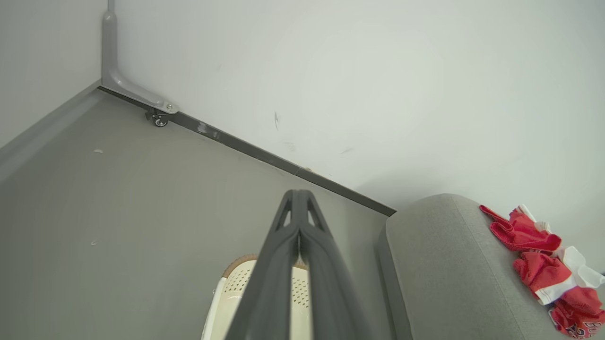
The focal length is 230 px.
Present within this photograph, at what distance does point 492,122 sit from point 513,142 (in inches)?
5.26

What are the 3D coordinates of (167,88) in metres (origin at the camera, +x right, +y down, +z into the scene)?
(-0.431, -0.296, 0.711)

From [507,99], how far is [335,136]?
52.5 cm

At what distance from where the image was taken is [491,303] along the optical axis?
0.459 m

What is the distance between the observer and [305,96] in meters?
0.706

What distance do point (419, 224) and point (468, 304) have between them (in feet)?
0.794

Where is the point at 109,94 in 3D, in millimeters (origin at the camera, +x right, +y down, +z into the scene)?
(-620, -281, 704)

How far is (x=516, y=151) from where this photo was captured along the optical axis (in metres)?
0.779

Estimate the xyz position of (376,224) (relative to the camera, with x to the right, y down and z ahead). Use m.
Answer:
(0.315, 0.181, 0.987)

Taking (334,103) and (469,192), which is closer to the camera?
(334,103)

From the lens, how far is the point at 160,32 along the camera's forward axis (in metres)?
0.605

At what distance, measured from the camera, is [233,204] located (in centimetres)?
69.4

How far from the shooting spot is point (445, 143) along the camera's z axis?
782mm

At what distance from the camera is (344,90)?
0.688m

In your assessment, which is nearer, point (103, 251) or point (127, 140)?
point (103, 251)

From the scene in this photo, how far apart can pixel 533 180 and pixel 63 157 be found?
151.9 centimetres

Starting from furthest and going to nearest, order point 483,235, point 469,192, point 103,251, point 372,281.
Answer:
point 469,192 > point 372,281 > point 483,235 > point 103,251

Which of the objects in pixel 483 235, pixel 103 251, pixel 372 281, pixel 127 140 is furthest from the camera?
pixel 372 281

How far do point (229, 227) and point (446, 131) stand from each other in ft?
2.465

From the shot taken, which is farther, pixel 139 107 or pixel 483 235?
pixel 139 107

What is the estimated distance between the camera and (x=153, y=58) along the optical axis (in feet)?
2.137

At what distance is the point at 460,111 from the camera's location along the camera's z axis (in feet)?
2.299

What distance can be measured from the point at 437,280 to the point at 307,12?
2.432ft
